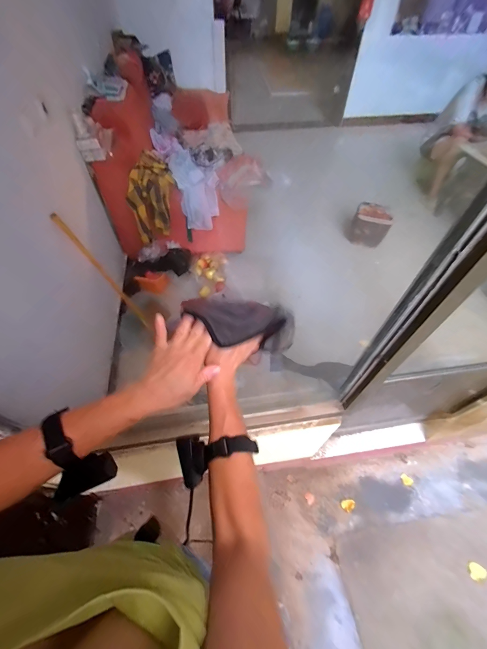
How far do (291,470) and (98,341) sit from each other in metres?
1.317

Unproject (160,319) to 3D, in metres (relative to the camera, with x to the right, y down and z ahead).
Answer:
(-0.123, -0.007, 0.409)

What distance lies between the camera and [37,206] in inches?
46.06

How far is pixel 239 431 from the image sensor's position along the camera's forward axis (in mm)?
417

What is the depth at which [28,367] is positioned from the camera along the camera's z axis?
4.938 feet

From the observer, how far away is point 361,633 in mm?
1095

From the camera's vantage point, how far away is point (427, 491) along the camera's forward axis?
1.376 meters

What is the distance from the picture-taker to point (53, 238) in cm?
129.6

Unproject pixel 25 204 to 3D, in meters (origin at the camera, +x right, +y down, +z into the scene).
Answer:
(-0.890, -0.488, 1.127)

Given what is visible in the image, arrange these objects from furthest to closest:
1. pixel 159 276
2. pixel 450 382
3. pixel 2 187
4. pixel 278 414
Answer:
pixel 159 276 > pixel 450 382 > pixel 2 187 > pixel 278 414

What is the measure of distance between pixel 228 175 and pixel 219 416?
1.640m

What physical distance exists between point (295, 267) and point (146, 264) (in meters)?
1.144

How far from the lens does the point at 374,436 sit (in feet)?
4.593

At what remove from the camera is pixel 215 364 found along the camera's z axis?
0.434 m

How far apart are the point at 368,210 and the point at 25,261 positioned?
6.931 feet

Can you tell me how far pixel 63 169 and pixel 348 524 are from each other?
6.956 feet

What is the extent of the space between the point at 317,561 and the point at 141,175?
2.128 metres

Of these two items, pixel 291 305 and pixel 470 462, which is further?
pixel 291 305

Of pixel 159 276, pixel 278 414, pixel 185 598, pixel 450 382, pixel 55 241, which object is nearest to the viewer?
pixel 185 598

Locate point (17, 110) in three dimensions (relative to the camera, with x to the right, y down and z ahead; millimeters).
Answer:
(-833, -789, 1019)

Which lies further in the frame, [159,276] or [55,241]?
[159,276]

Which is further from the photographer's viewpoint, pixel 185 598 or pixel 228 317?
pixel 228 317

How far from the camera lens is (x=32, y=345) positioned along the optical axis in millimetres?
1480
